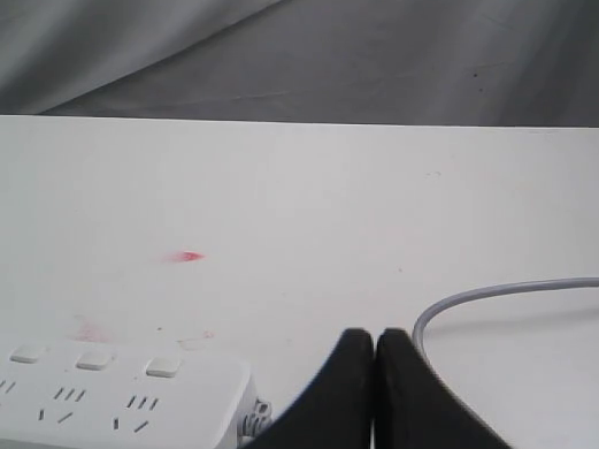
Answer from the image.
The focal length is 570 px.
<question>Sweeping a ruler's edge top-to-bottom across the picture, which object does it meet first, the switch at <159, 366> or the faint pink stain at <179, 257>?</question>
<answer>the faint pink stain</answer>
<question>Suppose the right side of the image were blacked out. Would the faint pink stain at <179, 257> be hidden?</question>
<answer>no</answer>
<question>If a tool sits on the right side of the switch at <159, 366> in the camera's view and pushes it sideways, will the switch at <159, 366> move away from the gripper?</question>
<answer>yes</answer>
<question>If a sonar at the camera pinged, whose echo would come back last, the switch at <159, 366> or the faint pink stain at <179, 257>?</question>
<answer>the faint pink stain</answer>
